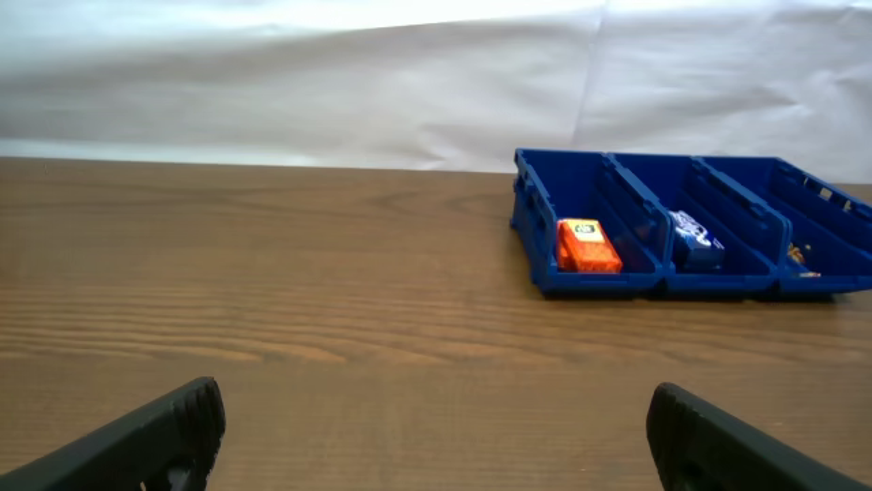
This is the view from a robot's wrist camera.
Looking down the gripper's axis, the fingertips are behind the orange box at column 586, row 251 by 0.270 metres.
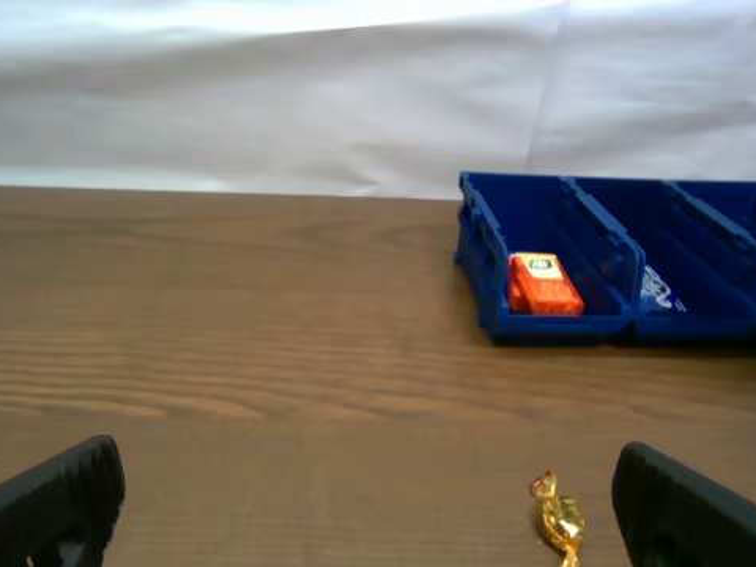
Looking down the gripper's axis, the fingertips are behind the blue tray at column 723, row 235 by 0.322 metres.
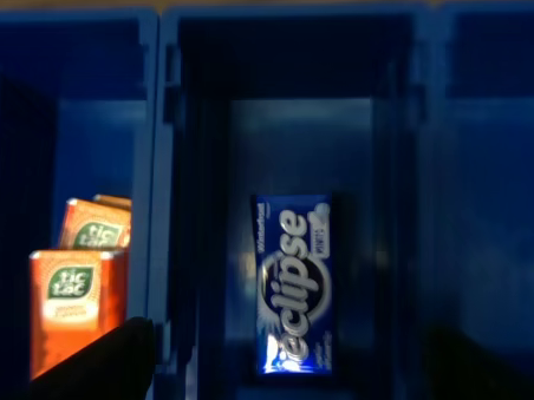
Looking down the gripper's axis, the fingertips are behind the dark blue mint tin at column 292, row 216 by 0.070 metres.
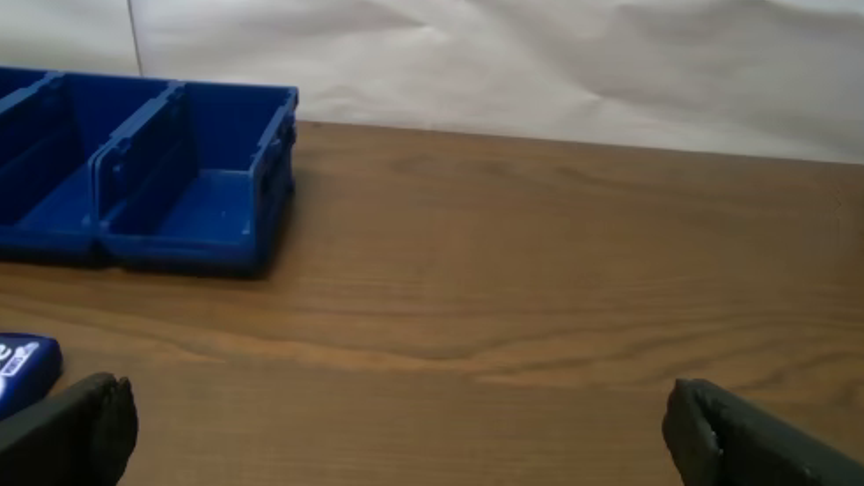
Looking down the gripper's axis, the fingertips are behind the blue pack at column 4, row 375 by 0.122 metres.
